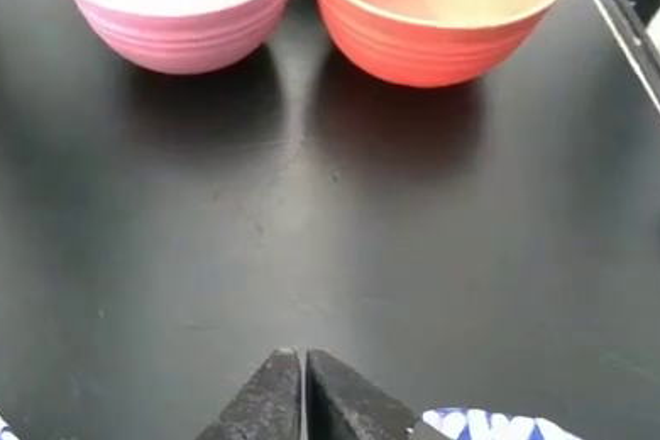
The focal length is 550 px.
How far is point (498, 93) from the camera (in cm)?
36.4
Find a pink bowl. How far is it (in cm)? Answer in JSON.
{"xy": [185, 17], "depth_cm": 29.5}
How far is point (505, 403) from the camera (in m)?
0.26
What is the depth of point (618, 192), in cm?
32.2
